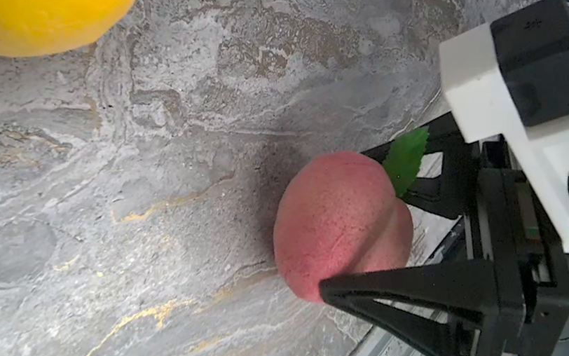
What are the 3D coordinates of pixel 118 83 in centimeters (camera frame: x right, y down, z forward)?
(-7.3, -3.9, 20.2)

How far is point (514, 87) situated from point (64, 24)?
14.8cm

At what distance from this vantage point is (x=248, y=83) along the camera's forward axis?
252mm

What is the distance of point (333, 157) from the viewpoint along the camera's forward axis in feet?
0.808

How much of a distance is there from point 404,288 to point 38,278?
6.04 inches

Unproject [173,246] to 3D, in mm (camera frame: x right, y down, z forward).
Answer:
(-54, 30, 227)

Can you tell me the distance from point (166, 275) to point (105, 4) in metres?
0.127

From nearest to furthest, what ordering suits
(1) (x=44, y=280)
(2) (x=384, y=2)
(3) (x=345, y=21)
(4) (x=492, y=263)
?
(1) (x=44, y=280), (4) (x=492, y=263), (3) (x=345, y=21), (2) (x=384, y=2)

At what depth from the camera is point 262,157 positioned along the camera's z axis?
0.860ft

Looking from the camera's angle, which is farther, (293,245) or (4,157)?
(293,245)

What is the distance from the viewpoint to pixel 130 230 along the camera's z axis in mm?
211

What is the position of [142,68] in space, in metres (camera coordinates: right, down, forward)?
(-0.064, -0.047, 0.210)

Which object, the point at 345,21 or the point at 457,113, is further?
the point at 345,21

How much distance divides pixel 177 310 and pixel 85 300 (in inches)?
1.82

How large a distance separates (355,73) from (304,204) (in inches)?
4.72

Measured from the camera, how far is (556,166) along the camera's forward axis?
182 millimetres

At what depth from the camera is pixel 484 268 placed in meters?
0.214

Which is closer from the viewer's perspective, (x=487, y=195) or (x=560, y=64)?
(x=560, y=64)

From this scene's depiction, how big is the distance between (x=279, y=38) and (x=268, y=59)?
0.049 ft

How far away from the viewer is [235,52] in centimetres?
24.5

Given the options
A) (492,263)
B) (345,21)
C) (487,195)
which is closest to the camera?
(492,263)

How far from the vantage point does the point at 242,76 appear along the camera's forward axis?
24.9 cm

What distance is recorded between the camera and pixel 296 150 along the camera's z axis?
28.1 centimetres
